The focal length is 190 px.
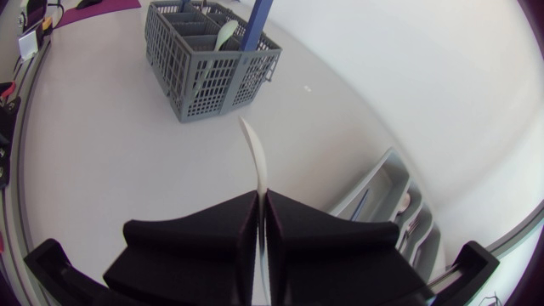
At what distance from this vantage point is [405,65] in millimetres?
477

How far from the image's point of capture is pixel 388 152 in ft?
1.164

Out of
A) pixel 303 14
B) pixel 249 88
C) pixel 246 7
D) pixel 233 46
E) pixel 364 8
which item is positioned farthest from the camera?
pixel 246 7

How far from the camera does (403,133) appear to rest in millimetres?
555

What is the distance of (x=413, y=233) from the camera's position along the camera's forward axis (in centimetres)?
30.8

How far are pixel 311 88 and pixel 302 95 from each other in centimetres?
6.6

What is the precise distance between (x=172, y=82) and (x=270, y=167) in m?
0.185

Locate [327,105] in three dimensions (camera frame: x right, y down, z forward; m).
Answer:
(0.162, -0.096, 0.470)

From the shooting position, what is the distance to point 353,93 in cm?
61.7

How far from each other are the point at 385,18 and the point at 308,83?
393 mm

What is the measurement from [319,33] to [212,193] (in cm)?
71.6

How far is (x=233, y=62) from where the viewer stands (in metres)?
0.220

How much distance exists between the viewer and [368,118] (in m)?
0.547

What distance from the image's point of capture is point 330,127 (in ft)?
1.362

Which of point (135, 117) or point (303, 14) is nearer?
point (135, 117)

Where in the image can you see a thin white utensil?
[259, 162]

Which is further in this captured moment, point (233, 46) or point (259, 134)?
point (259, 134)

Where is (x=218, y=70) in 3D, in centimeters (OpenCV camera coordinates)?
(-5.5, -8.8, 21.9)
